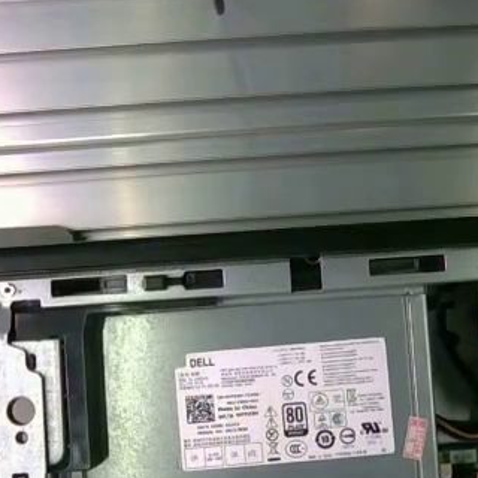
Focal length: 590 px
Question: Tell me if the label @ [298, 402] is wider than 2cm. Reply YES or NO.
Answer: YES

Question: Give me the range from the camera to the label @ [298, 402]. [centimeters]
Answer: The distance from the camera to the label @ [298, 402] is 21.5cm.

Question: Longest visible extent of the label @ [298, 402], in centimeters?
Answer: The longest visible dimension of the label @ [298, 402] is 7.7cm.

